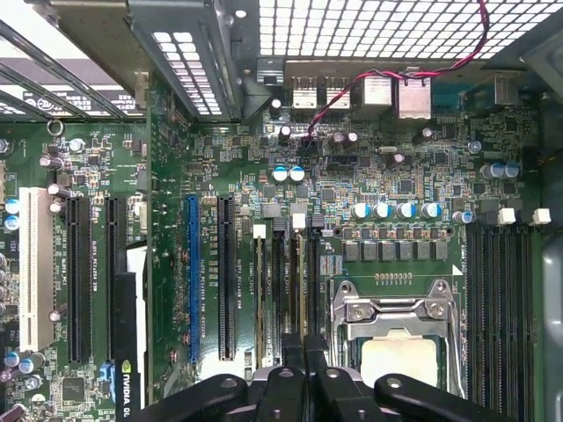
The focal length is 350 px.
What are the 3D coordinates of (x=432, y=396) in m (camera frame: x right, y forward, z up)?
(0.044, 0.099, -0.052)

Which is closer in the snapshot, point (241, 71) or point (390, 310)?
point (241, 71)

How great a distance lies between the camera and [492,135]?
207mm

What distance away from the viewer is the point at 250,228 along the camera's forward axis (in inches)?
7.83

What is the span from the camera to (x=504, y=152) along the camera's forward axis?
0.207m

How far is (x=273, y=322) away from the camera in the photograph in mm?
196

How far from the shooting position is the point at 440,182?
0.205 meters

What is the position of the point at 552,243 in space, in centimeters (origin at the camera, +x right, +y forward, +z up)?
(16.1, 20.4, -1.6)

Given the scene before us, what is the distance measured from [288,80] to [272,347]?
146 millimetres

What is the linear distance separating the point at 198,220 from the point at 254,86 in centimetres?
8.0

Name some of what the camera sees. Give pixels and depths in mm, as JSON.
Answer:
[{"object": "CPU", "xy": [400, 360], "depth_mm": 195}, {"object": "ram", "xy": [296, 281], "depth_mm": 196}]

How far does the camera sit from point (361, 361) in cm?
19.5

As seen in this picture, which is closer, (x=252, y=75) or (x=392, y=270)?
(x=252, y=75)

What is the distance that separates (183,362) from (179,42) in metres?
0.141

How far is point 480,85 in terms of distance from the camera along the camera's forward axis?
192 mm

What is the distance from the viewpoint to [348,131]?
0.203 m

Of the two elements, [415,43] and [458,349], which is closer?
[415,43]

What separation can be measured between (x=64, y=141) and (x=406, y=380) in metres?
0.206
